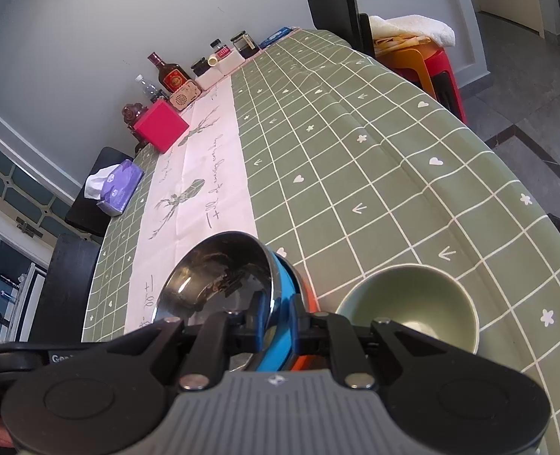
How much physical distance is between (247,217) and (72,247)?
608 millimetres

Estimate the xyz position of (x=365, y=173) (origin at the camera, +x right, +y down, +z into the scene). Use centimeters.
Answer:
(9.8, -6.2, 30.9)

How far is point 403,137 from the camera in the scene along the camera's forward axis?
30.4cm

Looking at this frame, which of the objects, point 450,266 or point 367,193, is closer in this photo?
point 450,266

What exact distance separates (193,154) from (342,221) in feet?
1.48

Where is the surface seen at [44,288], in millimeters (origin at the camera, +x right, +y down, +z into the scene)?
(-595, 152, 517)

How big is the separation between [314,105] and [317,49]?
0.28 metres

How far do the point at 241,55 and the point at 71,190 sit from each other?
1.10 m

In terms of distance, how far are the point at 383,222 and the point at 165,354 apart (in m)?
0.24

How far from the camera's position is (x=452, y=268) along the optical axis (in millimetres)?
200

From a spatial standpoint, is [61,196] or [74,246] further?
[61,196]

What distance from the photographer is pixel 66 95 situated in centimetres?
85.4

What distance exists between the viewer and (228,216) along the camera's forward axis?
0.41 m

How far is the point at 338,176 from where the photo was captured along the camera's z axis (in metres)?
0.33

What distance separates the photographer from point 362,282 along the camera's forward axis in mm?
184

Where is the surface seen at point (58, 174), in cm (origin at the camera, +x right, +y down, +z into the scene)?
(-113.5, -27.9, 110.1)

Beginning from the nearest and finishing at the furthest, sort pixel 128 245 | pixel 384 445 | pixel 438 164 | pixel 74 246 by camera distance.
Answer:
pixel 384 445 → pixel 438 164 → pixel 128 245 → pixel 74 246

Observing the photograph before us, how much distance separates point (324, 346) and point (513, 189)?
24.0 centimetres

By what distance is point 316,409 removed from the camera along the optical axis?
4.7 cm

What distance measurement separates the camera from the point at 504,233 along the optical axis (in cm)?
18.4

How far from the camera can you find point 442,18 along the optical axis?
0.87 meters

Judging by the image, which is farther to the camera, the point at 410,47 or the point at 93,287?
the point at 410,47

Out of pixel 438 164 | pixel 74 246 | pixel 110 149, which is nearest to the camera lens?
pixel 438 164
